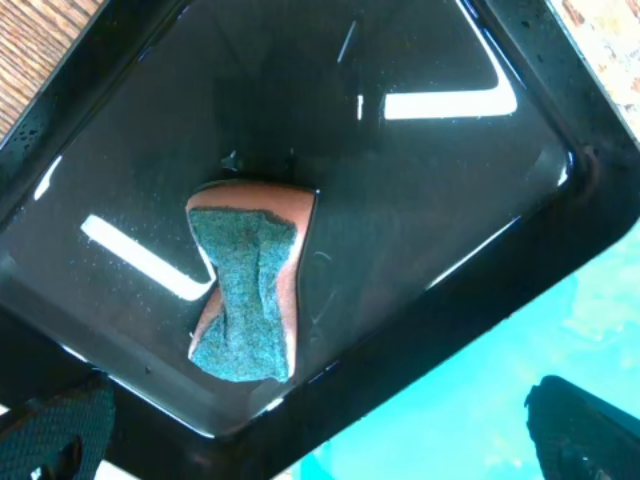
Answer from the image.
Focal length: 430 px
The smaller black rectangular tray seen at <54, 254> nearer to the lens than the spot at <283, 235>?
no
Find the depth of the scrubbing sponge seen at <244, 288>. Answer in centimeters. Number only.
18.6
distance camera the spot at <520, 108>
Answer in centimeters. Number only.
18.6
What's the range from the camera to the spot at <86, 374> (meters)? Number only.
0.231
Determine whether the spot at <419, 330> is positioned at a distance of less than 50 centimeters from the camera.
yes
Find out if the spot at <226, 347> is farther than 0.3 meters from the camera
no
